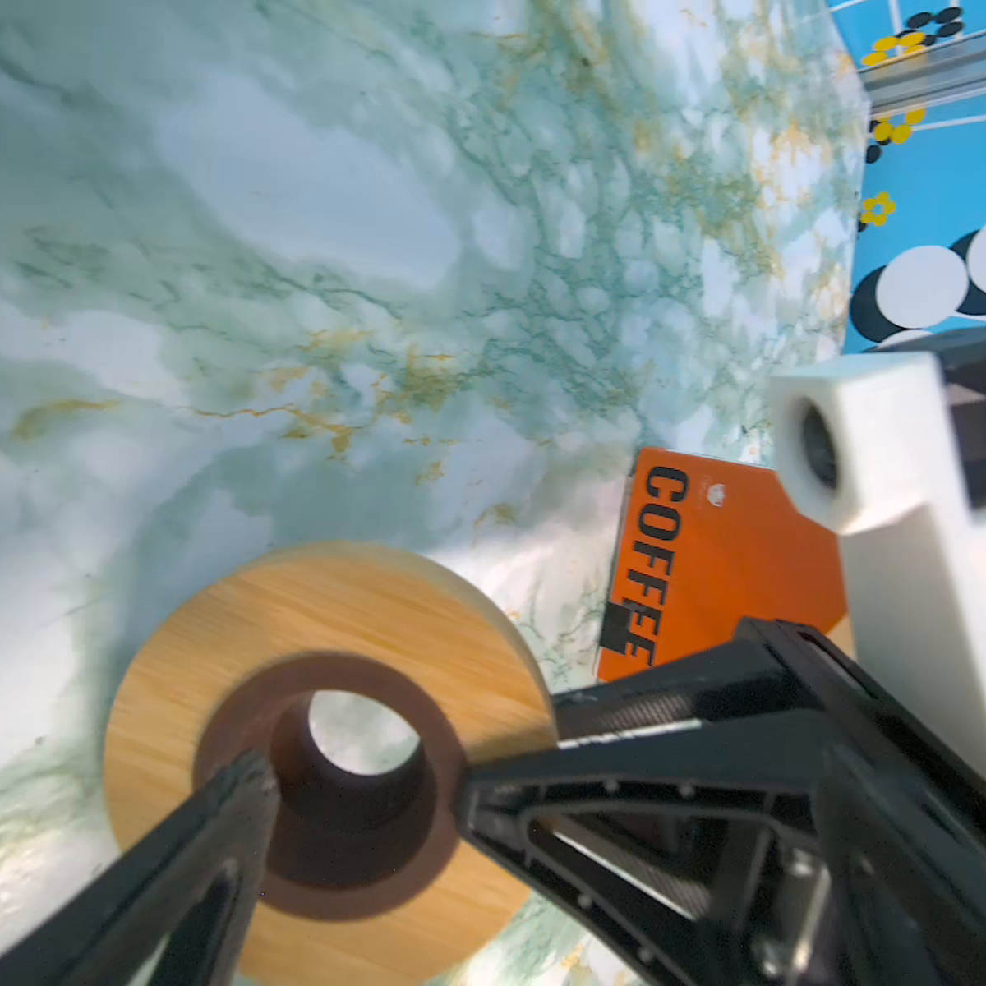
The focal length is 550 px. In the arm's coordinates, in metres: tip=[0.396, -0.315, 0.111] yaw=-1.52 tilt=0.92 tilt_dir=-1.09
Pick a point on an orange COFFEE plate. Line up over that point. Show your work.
Orange COFFEE plate: at (717, 555)
Where the gripper would land: (410, 701)
Error right in the picture ≈ 0.170 m
Error up in the picture ≈ -0.011 m (measured parallel to the ground, though from here the point appears above the landing spot)
Picture right, in the arm's axes = (cos(yaw), sin(yaw)) = (cos(-1.52), sin(-1.52)) = (0.051, -0.999)
Picture up, in the arm's axes = (-sin(yaw), cos(yaw)) = (0.999, 0.051)
Move = error right × picture right + error up × picture up = 0.170 × (0.051, -0.999) + (-0.011) × (0.999, 0.051) = (-0.002, -0.170) m
Goal = tip + move = (0.396, -0.315) + (-0.002, -0.170) = (0.394, -0.485) m
Length of the move = √((-0.002)² + (-0.170)²) = 0.170 m
Lined up to begin with (within 0.02 m)? 0.170 ≥ 0.02, so no
